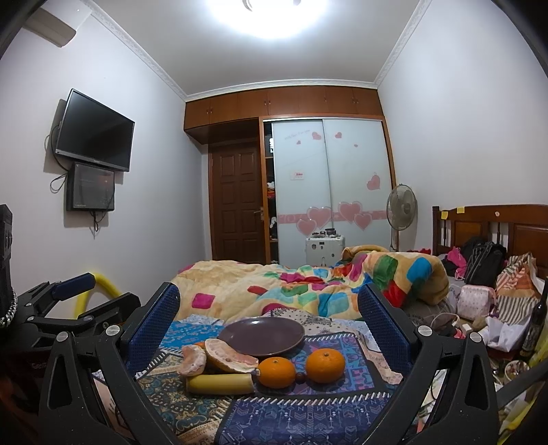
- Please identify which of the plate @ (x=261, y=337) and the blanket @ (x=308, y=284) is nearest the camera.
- the plate
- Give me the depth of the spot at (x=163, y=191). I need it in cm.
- 202.3 cm
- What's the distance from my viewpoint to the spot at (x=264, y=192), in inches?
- 91.6 in
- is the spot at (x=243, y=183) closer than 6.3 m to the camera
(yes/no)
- yes
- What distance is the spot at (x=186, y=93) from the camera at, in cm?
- 226.8 cm
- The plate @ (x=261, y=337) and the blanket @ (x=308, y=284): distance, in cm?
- 54.3 cm
